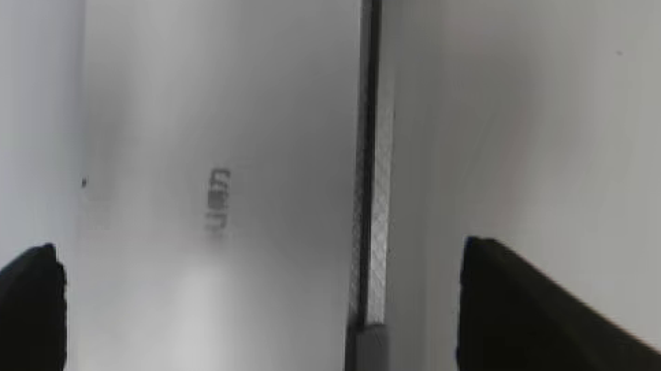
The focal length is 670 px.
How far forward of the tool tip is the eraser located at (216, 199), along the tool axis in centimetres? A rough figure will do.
around 3 cm
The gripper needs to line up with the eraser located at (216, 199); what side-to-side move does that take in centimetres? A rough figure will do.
1 cm to the left
